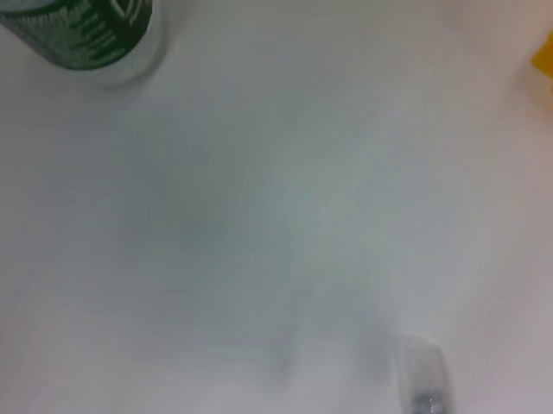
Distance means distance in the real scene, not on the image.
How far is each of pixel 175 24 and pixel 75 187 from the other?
0.309ft

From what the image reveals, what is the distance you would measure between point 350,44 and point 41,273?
0.604ft

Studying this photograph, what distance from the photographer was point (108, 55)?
0.722 ft

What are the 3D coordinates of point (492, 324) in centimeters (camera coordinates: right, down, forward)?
(9.4, 5.2, 23.6)

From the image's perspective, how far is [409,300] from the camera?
239 mm

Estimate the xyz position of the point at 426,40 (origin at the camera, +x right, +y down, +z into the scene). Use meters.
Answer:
(0.069, -0.080, 0.253)

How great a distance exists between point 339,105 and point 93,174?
12.3 centimetres

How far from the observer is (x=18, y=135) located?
258 millimetres

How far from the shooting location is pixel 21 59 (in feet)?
0.862

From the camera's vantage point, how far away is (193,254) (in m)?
0.247

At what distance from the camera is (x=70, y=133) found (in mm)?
257

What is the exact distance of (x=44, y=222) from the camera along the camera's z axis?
25.3cm

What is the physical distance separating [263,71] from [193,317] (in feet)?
0.403

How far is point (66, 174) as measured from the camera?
0.836ft

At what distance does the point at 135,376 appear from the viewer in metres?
0.241

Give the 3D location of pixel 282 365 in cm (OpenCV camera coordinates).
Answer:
(0.0, 7.1, 23.8)

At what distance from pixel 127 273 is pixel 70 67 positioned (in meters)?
0.095

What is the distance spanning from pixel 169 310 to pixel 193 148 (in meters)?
0.077
